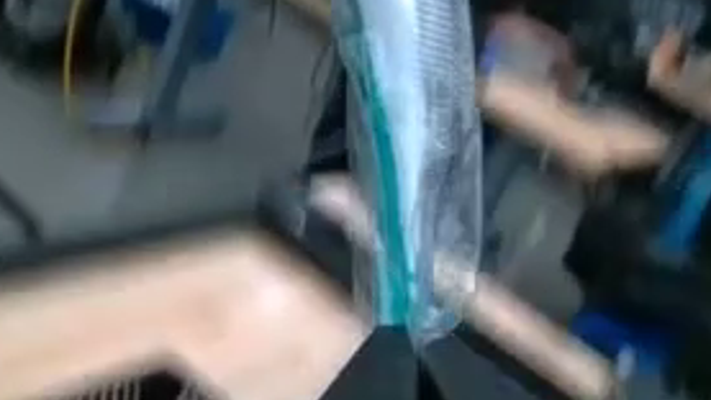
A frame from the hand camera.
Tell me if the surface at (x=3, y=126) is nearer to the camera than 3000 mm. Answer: Yes
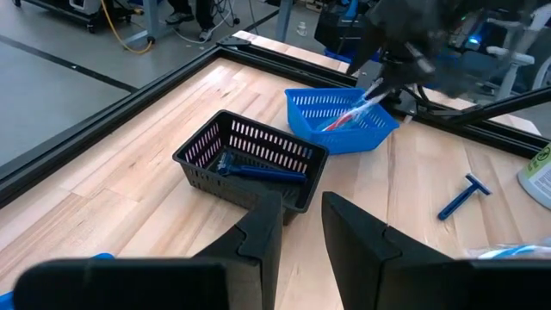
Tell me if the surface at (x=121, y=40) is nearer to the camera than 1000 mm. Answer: No
